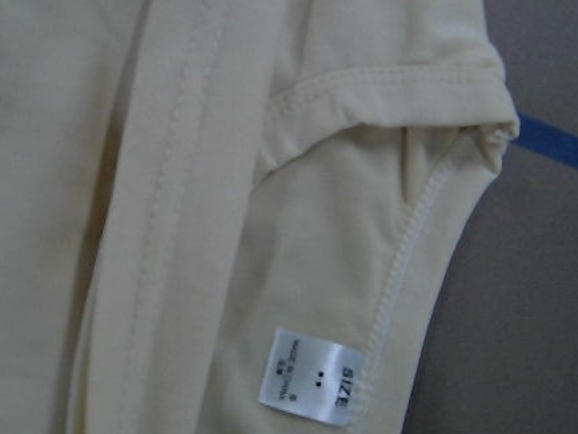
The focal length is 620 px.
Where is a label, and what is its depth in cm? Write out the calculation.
Position in the image: (312, 373)
Edges: (266, 365), (355, 389)
Apparent span = sqrt((355 - 266)^2 + (389 - 365)^2) = 92 px
Actual span: about 2.5 cm
Distance = focal length * actual span / apparent span = 620 * 2.5 / 92 = 16.8 cm
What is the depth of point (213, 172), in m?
0.154
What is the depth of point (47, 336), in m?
0.148
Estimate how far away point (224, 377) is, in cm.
15.9
